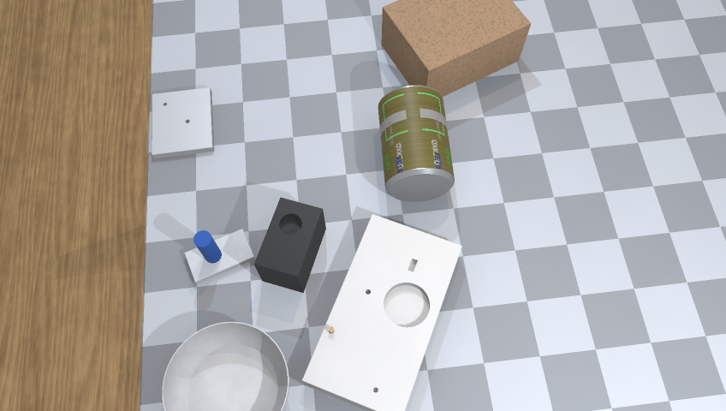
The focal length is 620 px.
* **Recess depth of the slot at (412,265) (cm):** 0.5 cm
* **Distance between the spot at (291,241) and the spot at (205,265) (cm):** 10.6 cm
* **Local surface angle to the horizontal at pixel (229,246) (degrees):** 0 deg
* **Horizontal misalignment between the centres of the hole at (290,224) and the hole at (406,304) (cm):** 13.9 cm
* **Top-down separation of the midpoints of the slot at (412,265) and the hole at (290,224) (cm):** 12.9 cm
